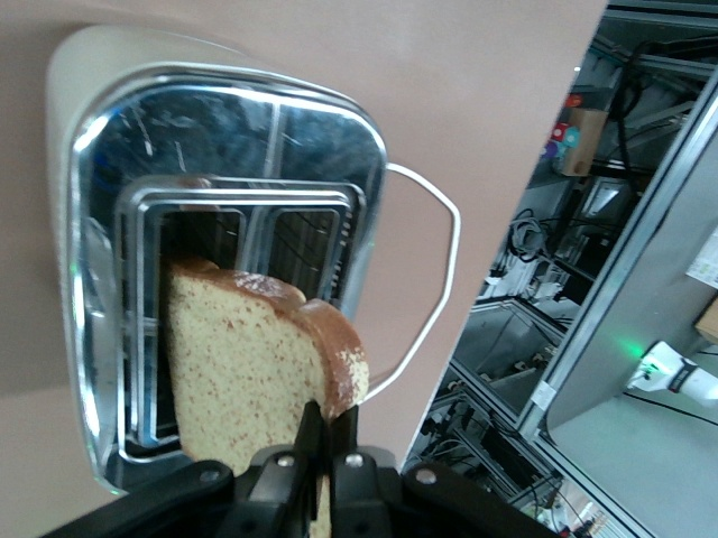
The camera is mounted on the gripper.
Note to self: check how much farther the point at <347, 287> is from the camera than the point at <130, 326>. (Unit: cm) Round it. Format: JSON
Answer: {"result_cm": 7}
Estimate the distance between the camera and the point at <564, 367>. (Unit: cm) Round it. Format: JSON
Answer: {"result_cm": 125}
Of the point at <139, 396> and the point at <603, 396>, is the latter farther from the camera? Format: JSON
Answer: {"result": true}
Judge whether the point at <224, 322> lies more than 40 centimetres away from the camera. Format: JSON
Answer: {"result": false}
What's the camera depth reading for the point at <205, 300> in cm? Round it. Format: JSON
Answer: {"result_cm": 19}
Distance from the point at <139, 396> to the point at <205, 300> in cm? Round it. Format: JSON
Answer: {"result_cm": 8}
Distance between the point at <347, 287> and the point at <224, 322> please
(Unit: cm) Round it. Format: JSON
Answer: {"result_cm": 10}
